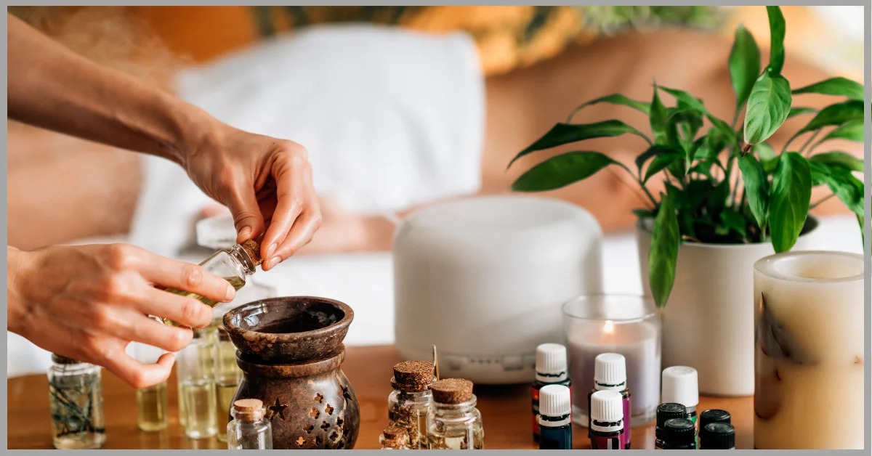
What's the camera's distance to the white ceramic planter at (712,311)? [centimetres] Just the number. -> 89
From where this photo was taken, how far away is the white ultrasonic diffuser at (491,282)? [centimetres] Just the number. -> 90
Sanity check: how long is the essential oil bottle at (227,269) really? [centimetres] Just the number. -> 8
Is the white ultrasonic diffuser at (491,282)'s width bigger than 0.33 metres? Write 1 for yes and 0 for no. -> 0
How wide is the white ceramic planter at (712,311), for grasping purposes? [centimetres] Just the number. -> 11
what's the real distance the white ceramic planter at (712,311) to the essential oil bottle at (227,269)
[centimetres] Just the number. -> 35
